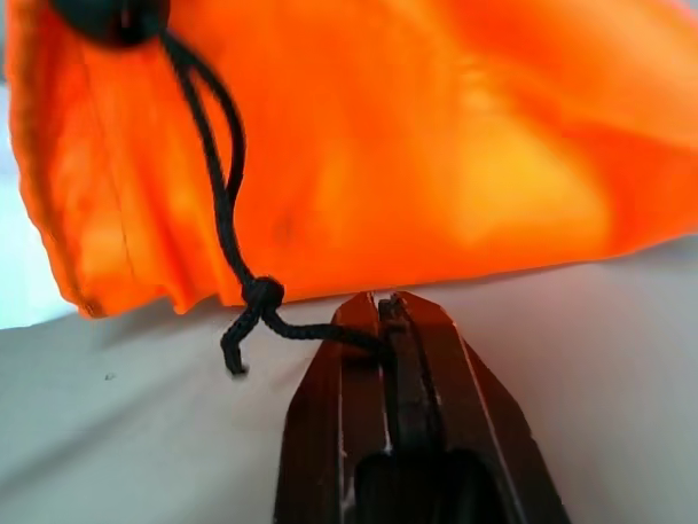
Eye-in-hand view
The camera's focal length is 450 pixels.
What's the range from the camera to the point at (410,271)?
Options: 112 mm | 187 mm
112 mm

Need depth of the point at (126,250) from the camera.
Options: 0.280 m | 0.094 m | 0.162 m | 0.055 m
0.094 m

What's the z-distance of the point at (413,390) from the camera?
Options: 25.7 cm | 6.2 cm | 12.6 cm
6.2 cm

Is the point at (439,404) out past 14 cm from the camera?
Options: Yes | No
No

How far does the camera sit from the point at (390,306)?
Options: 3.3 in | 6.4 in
3.3 in

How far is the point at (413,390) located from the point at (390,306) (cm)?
2.3 cm

